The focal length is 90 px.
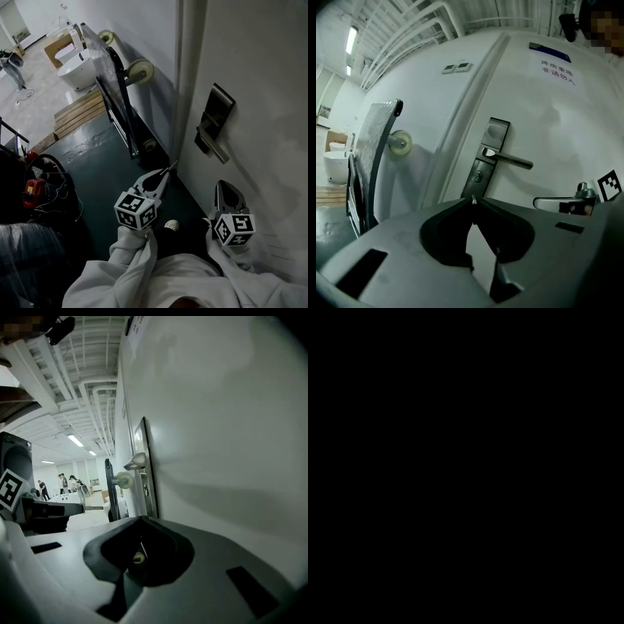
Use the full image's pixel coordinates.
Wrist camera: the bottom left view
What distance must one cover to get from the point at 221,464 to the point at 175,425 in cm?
8.5

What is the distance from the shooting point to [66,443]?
2461 millimetres

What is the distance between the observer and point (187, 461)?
0.122 meters

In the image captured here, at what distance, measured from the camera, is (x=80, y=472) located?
4696 millimetres

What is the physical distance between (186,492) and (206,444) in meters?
0.074

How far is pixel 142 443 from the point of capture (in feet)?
0.792

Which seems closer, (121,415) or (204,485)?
(204,485)

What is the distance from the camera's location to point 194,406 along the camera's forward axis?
0.092m

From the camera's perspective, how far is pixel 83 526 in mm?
1657

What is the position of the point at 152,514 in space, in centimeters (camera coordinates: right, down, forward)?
(-0.2, 13.3, 25.4)

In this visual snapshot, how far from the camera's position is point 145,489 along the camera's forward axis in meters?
0.272

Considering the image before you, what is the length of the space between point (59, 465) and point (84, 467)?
1747mm

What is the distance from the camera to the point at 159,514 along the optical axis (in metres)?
0.239

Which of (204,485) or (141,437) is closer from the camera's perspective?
(204,485)

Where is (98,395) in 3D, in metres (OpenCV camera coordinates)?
(-0.818, -1.176, 1.029)

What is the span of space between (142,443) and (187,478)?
0.162 meters

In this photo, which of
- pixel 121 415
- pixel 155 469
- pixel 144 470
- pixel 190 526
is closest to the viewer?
pixel 190 526

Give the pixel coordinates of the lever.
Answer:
[138,460]
